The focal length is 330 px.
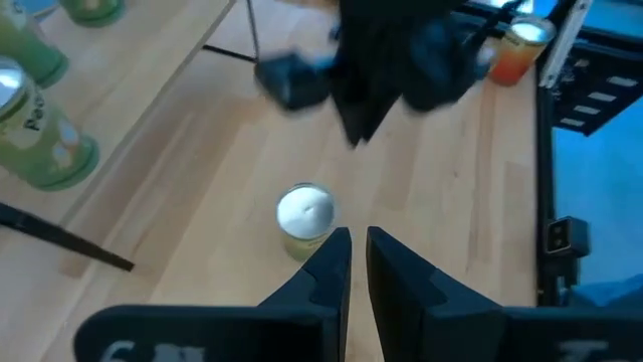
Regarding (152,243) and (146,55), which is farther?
(152,243)

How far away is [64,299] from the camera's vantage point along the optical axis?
0.39m

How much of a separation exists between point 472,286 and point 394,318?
0.41 metres

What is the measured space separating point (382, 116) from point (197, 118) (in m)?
0.35

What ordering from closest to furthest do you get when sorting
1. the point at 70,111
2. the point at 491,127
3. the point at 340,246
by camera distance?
1. the point at 340,246
2. the point at 70,111
3. the point at 491,127

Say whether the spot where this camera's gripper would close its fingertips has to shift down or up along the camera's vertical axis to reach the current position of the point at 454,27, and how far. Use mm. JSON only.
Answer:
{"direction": "up", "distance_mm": 119}

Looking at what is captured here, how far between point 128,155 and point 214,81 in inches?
7.46

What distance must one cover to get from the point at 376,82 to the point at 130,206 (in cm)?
39.4

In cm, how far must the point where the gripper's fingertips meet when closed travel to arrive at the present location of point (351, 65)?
16.5

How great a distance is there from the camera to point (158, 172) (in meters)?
0.48

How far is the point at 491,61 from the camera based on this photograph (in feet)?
1.94

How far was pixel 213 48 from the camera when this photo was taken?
23.98 inches

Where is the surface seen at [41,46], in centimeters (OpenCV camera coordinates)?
(-29.9, -14.6, 34.1)

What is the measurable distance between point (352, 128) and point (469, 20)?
53.4cm

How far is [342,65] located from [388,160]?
29.5 centimetres

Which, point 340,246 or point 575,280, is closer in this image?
point 340,246

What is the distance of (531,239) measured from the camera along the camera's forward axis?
462 mm

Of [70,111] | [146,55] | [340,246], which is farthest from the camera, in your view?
[146,55]

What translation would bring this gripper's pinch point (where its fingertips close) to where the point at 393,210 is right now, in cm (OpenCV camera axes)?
(9.0, 1.9, 36.2)

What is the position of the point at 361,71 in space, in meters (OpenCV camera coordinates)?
(0.027, -0.082, 0.236)

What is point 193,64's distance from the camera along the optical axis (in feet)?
1.93

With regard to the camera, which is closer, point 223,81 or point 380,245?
point 380,245

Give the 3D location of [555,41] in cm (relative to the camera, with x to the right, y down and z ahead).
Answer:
(43.3, -26.8, 60.3)

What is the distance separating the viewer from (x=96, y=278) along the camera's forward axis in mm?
407

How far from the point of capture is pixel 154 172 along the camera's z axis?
48.2 centimetres

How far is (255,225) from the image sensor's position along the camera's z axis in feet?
1.48

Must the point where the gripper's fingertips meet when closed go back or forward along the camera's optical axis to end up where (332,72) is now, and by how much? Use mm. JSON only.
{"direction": "forward", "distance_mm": 115}
